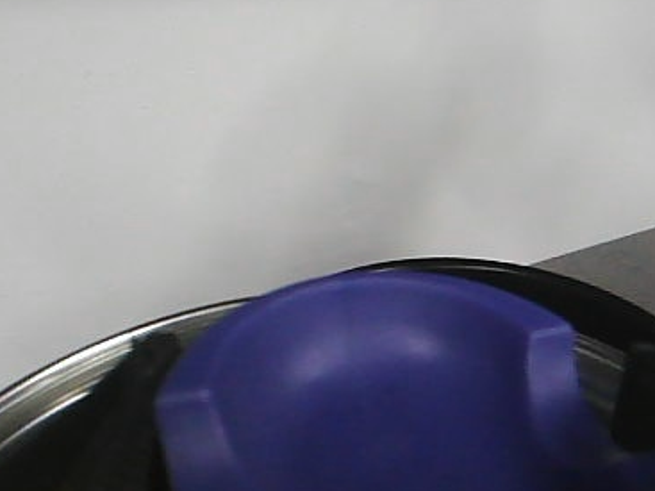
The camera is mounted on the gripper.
- depth to the point at (238,184) (cm): 51.5
- farther item, the point at (464,113) vs the point at (502,345): point at (464,113)
- the point at (140,141) depth value (cm): 47.6
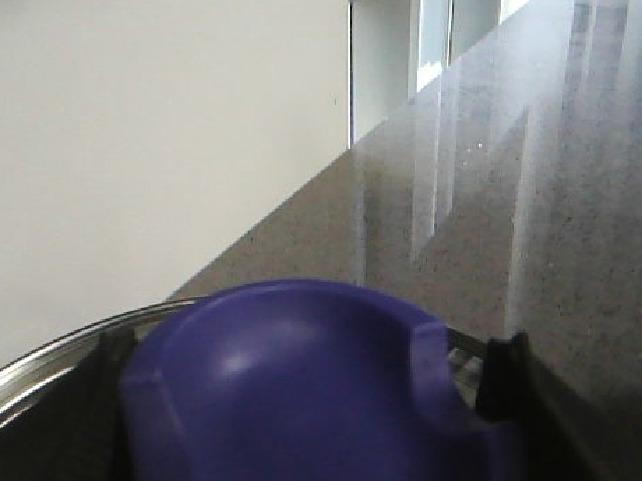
- depth to the point at (489,149) (cm): 75.3
- farther item, the point at (409,53) vs the point at (524,392): point at (409,53)
- the point at (256,325) depth value (cm): 11.1
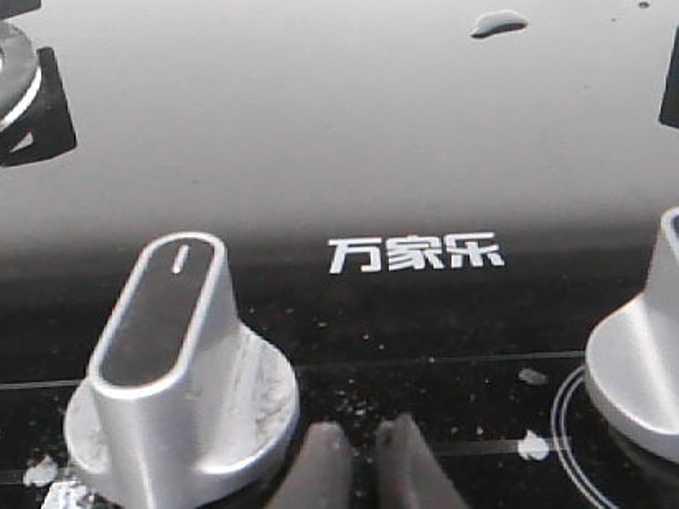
- depth to the point at (25,139) (cm): 29.6
- farther item, the point at (444,488) vs the point at (10,374): point at (10,374)
- the point at (533,399) depth value (cm): 17.6
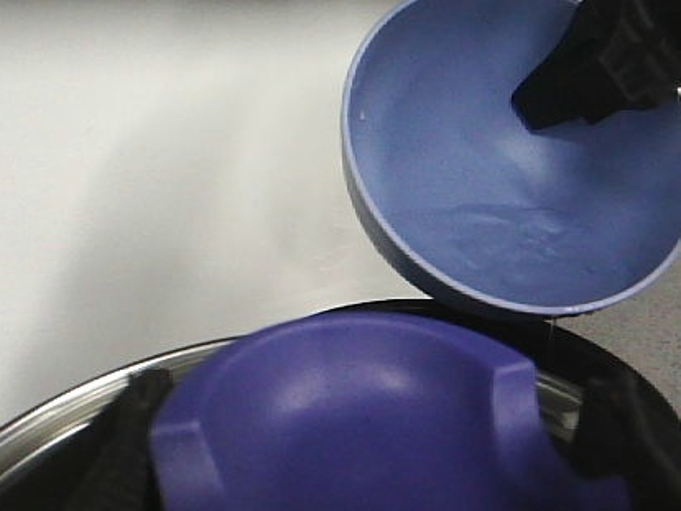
- depth to the point at (140,240) (cm): 48.6
- farther item, the point at (166,165) vs the point at (495,209): point at (166,165)
- the point at (576,446) depth value (cm): 10.5
